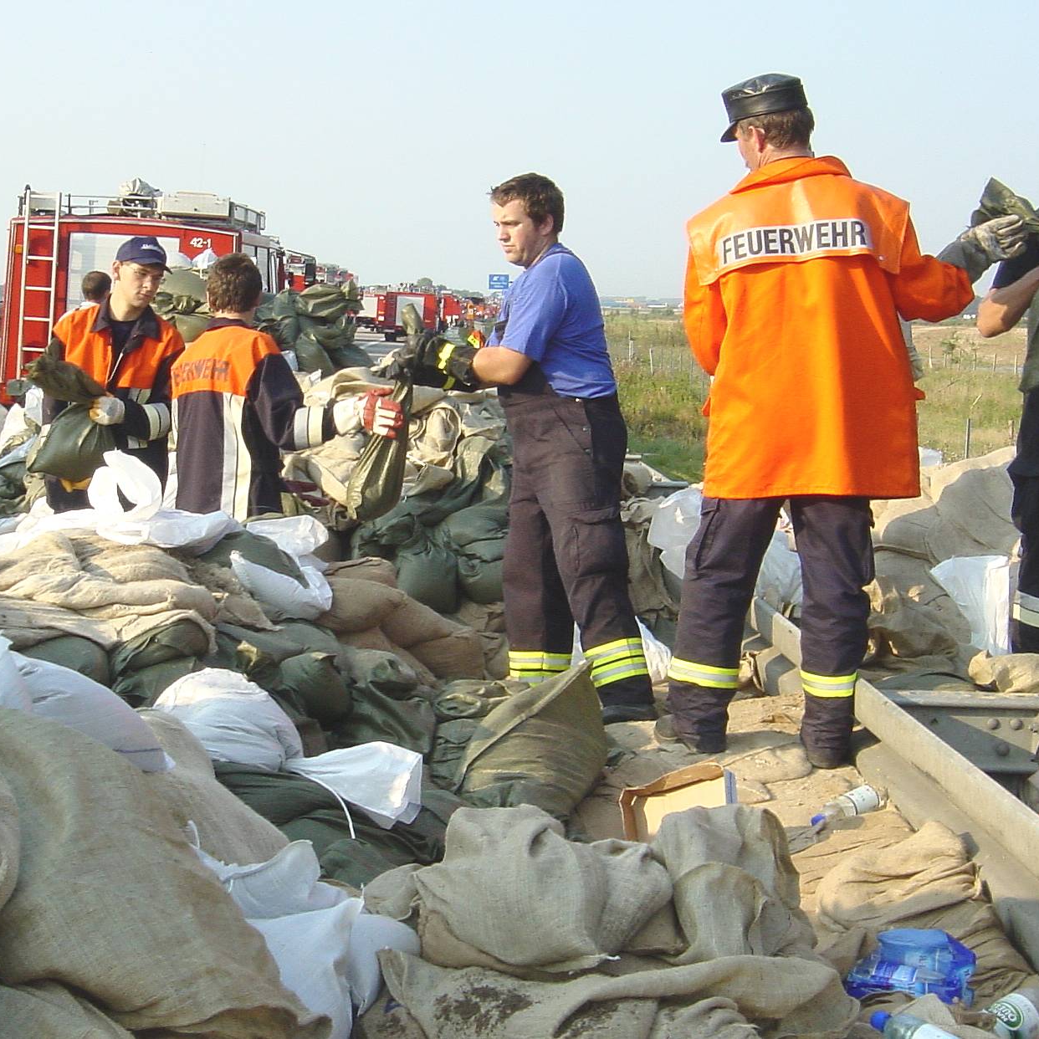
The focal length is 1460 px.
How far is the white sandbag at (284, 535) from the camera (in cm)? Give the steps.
Endpoints: (248, 531), (325, 527)
Actual size ≈ 29.9 cm
Size in pixels = √((325 − 248)² + (531 − 527)²) = 77 px
Depth = focal length × actual size ÷ size in pixels = 1460 × 29.9 ÷ 77 = 566.9 cm
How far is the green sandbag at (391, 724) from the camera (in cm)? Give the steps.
Endpoints: (338, 724), (434, 736)
Actual size ≈ 29.9 cm
Size in pixels = √((434 − 338)² + (736 − 724)²) = 97 px
Depth = focal length × actual size ÷ size in pixels = 1460 × 29.9 ÷ 97 = 450.0 cm
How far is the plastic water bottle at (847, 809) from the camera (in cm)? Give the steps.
Endpoints: (809, 821), (883, 795)
Actual size ≈ 21.2 cm
Size in pixels = √((883 − 809)² + (821 − 795)²) = 78 px
Depth = focal length × actual size ÷ size in pixels = 1460 × 21.2 ÷ 78 = 396.8 cm
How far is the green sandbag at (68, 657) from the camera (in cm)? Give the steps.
Endpoints: (19, 648), (112, 683)
Actual size ≈ 26.7 cm
Size in pixels = √((112 − 19)² + (683 − 648)²) = 99 px
Depth = focal length × actual size ÷ size in pixels = 1460 × 26.7 ÷ 99 = 393.8 cm
